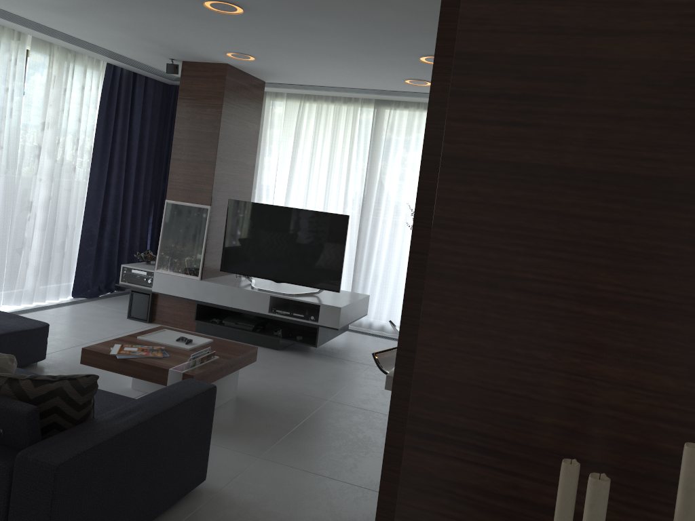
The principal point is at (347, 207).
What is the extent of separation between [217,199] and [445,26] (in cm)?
376

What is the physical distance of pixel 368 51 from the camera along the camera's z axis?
176 inches

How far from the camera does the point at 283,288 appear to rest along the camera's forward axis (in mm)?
5731

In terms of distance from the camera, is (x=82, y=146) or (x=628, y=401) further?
(x=82, y=146)

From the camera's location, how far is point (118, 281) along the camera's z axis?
7042mm

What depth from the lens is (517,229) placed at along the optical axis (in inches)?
27.1

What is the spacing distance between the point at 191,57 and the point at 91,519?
4258mm

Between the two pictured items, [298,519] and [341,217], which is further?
[341,217]

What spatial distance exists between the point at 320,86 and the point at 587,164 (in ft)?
18.7

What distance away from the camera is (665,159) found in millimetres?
642

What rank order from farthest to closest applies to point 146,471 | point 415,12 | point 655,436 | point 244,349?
point 244,349 → point 415,12 → point 146,471 → point 655,436

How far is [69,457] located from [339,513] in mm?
1330

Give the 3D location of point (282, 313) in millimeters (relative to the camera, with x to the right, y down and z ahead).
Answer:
(-576, 943, 5328)

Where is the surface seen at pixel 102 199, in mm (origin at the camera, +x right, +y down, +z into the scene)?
(-2694, -87, 6583)

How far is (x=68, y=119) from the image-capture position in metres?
6.04

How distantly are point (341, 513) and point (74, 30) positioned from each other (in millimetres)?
4276

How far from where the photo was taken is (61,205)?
615 cm

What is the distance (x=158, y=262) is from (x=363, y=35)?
3.09 meters

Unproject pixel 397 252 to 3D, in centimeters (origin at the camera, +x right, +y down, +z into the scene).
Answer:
(55, 50, 660)

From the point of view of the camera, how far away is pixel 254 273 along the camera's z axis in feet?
18.5

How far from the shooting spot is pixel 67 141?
613 cm

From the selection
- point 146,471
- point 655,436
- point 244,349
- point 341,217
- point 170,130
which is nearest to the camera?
point 655,436
